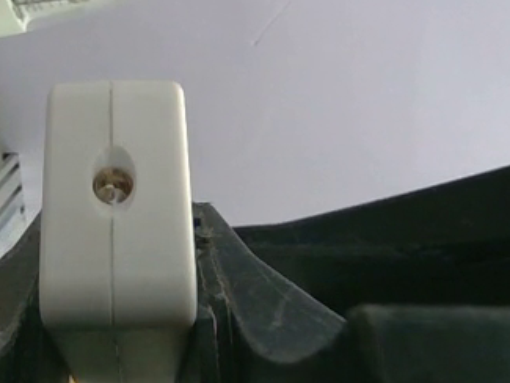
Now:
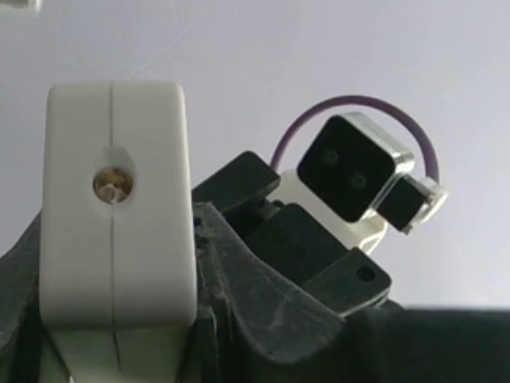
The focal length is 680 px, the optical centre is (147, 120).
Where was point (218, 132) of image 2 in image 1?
[366, 69]
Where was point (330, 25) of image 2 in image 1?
out of view
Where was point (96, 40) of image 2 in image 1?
[218, 2]
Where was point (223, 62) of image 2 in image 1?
out of view
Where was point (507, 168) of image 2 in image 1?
out of view
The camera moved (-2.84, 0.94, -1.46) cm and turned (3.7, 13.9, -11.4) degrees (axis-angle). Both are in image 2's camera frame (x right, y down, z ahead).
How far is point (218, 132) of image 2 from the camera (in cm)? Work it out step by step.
In image 1: (366, 69)
Lens distortion: small
With the camera's turn undone = (366, 69) rotated by (-3.7, -13.9, 11.4) degrees = (196, 141)
Disparity in x = 196 − 218 = -22 px
Pixels from centre = 196 − 147 = 49 px
Depth = (focal length × move right − pixels from centre × move ahead) / disparity = (680 × (-2.84) − 49 × (-1.46)) / (-22) = (-1931.2 − (-71.54)) / (-22) = -1859.66 / (-22) = 84.5 cm
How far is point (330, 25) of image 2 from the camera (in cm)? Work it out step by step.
In image 1: out of view, so can't triangulate
Depth ≈ 83.6 cm
